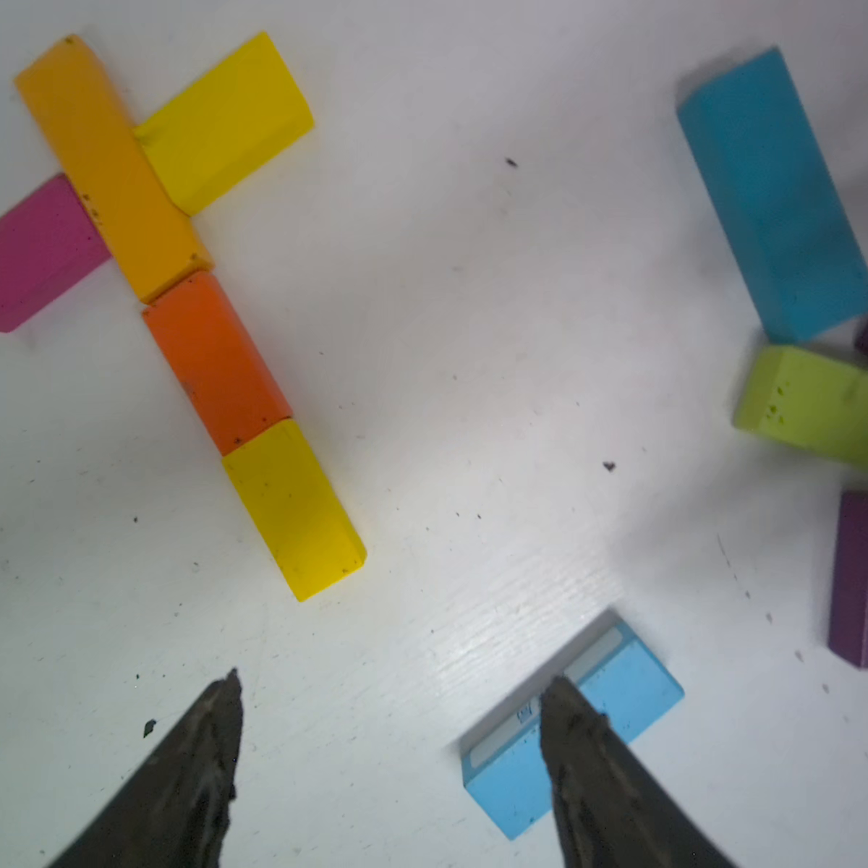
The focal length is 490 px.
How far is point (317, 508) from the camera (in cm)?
18.5
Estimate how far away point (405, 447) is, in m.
0.195
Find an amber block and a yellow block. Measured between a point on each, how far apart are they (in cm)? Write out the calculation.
Amber block: at (111, 165), depth ≈ 18.1 cm
Yellow block: at (296, 511), depth ≈ 18.6 cm
Difference across the image ≈ 13.9 cm
Depth difference = 18.6 - 18.1 = 0.5 cm
Total distance = √(difference across the image² + depth difference²) = √(13.9² + 0.5²) = 13.9 cm
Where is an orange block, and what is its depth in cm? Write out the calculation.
Position in the image: (216, 360)
Edges: (172, 287), (258, 435)
Apparent span = √((258 - 172)² + (435 - 287)²) = 171 px
Actual span ≈ 6.1 cm
Depth = focal length × actual span / apparent span = 490 × 6.1 / 171 = 17.5 cm
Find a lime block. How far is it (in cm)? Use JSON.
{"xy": [844, 409], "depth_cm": 16.9}
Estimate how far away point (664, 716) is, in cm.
19.6
